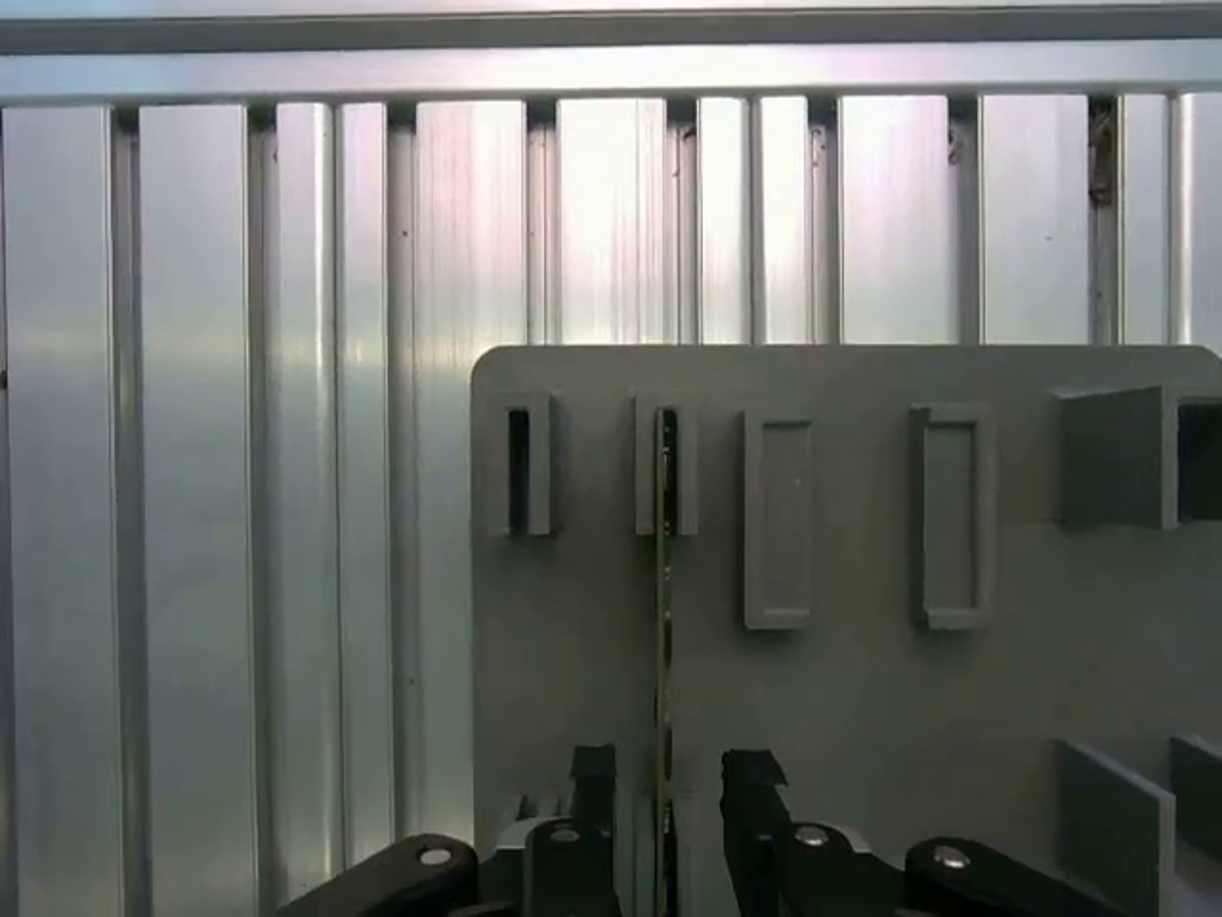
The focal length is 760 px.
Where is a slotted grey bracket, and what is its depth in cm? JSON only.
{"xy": [951, 434], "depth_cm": 19.8}
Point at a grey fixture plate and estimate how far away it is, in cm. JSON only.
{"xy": [909, 730], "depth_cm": 20.7}
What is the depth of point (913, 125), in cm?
21.1
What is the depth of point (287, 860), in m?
0.22
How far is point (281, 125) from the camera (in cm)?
21.3
